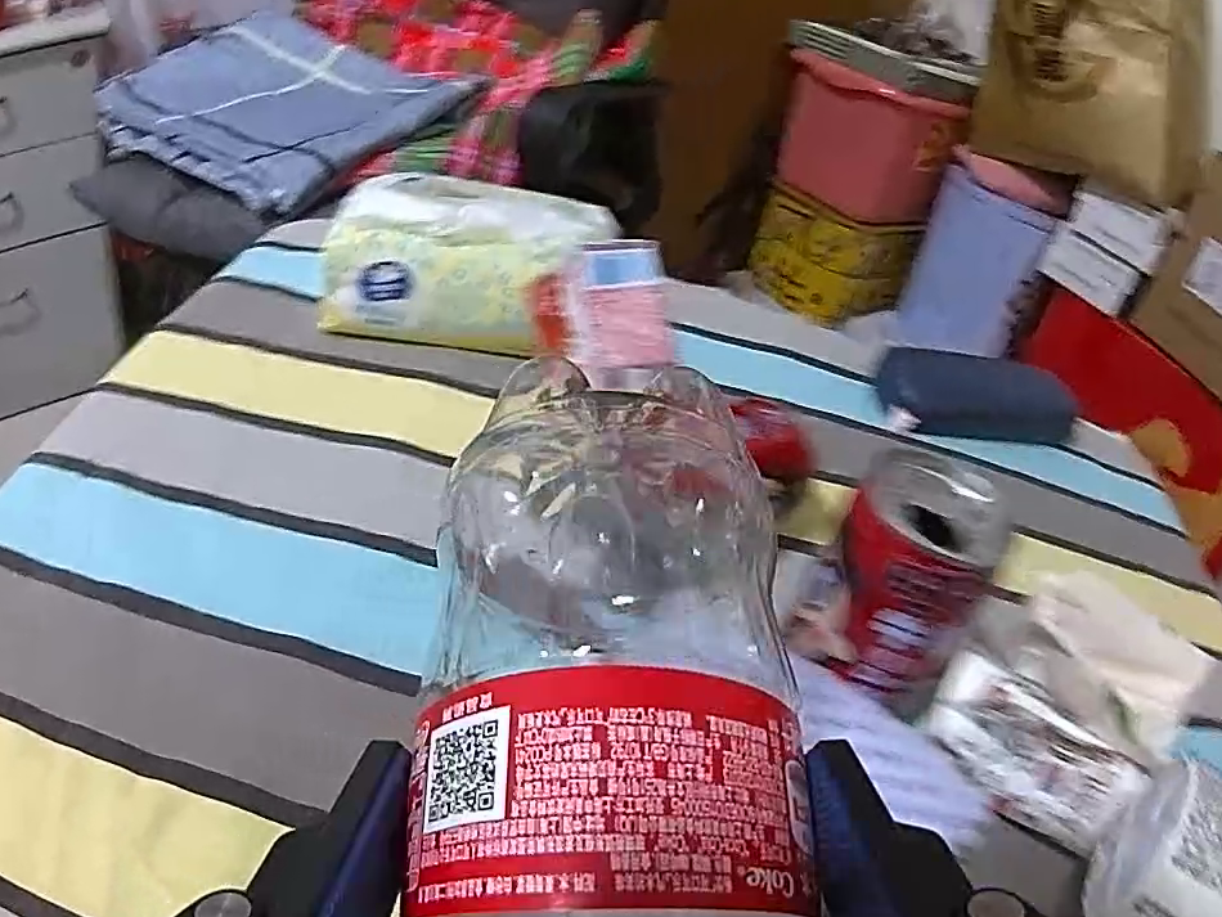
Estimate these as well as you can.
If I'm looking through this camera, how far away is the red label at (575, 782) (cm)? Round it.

Close to 9 centimeters.

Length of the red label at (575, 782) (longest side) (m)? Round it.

around 0.05 meters

